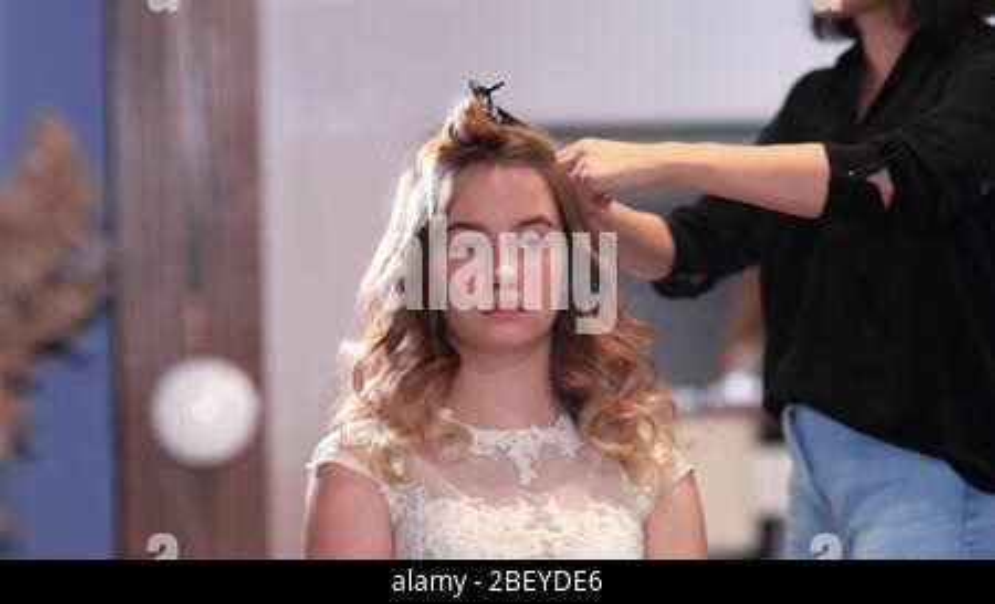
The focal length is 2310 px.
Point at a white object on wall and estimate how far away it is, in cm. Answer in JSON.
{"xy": [204, 412], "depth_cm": 257.4}
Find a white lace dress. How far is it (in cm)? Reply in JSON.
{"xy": [514, 498], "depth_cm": 236.2}
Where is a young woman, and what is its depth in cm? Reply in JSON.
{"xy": [496, 386], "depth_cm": 241.1}
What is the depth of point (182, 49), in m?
2.52
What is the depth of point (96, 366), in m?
2.56
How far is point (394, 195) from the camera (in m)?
2.43
